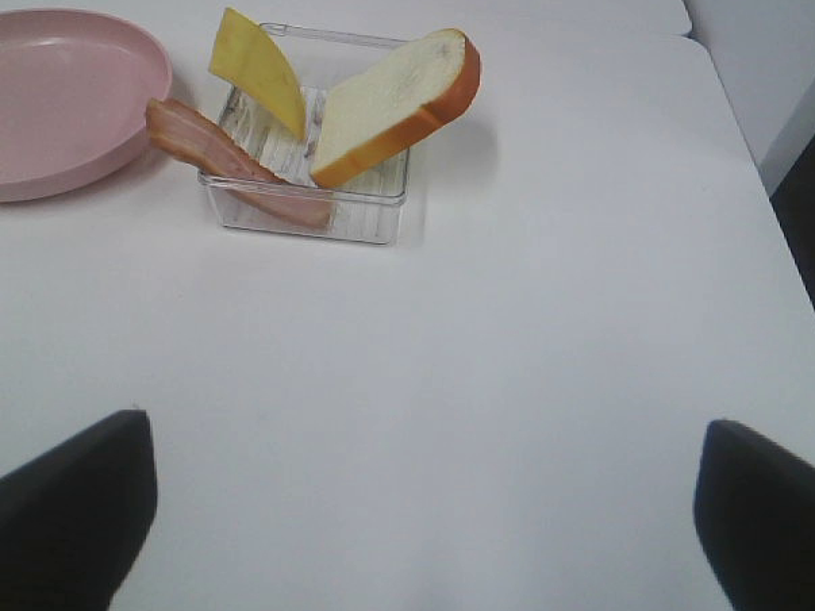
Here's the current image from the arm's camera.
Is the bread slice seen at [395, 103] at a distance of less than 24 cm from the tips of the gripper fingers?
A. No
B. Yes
A

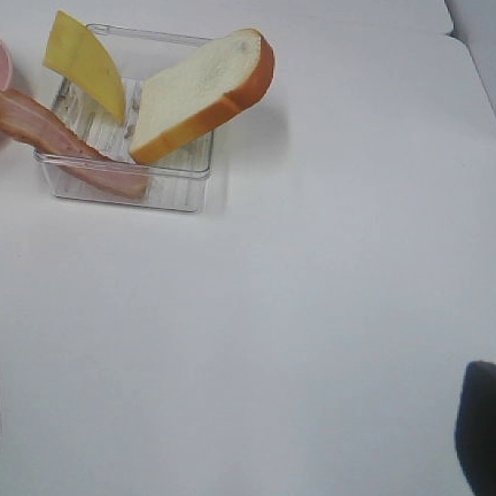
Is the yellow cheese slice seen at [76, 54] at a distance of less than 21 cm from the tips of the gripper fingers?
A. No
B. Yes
A

